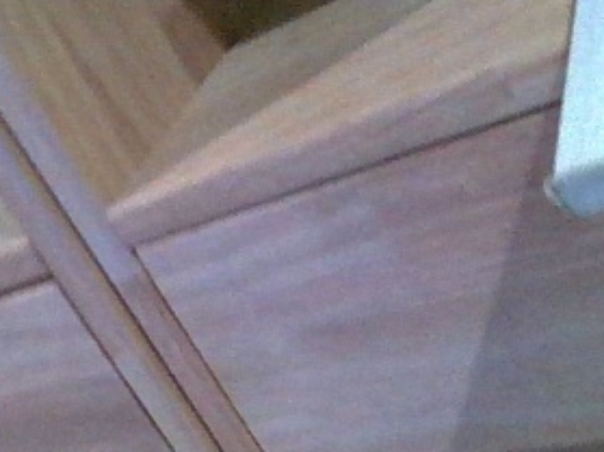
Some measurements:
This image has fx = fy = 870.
Pixel (302,310) appears at a camera distance of 328 mm.
Of pixel (481,435) and pixel (481,191), the one in front from the camera's view is pixel (481,191).
The distance between the lens and pixel (293,360) is 343 mm.
The distance of pixel (208,217) from pixel (302,310) is about 50 mm.
From where the picture was taken, pixel (208,217) is about 316 mm away.
The depth at pixel (501,312) is 307 mm.
A straight line from pixel (457,357) to pixel (501,312) would be 26 mm long.
